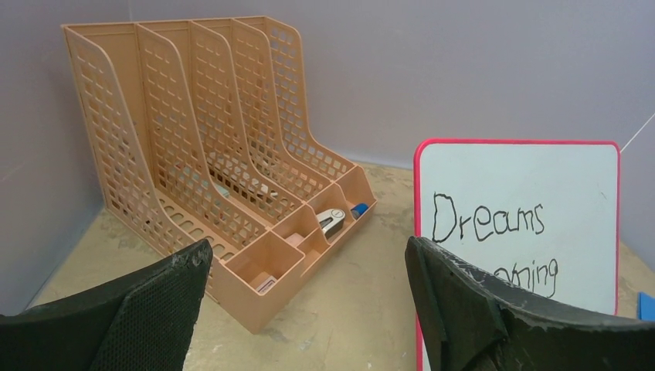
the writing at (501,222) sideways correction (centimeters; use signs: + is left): -22.2
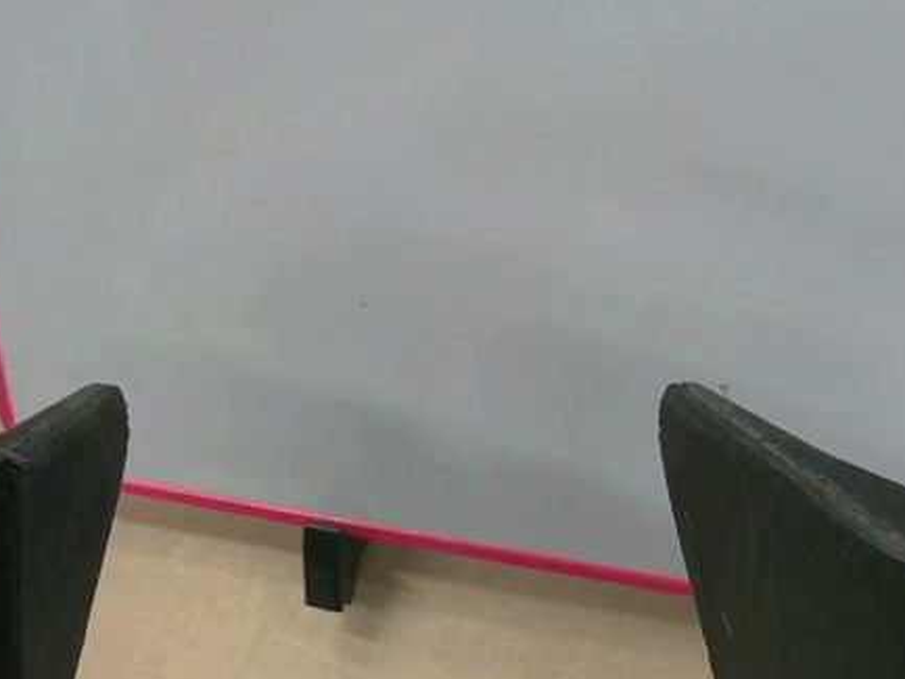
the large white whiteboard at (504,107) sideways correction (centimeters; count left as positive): -2.7
